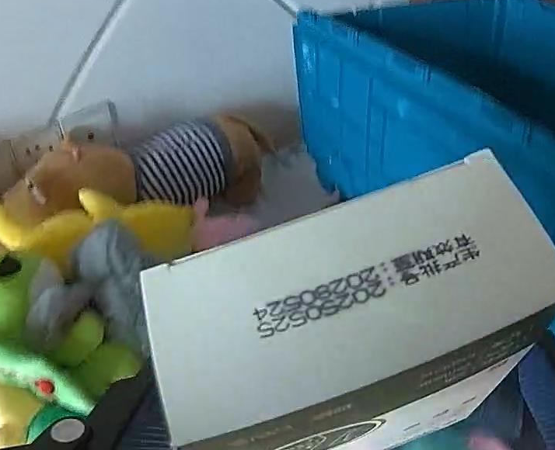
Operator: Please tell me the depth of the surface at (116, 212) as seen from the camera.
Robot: 526 mm
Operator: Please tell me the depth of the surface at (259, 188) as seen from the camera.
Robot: 769 mm
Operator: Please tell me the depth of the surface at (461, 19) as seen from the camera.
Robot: 648 mm
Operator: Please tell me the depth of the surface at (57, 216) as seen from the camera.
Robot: 524 mm
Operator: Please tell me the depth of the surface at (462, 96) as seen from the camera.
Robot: 341 mm
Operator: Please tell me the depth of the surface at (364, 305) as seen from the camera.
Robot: 78 mm
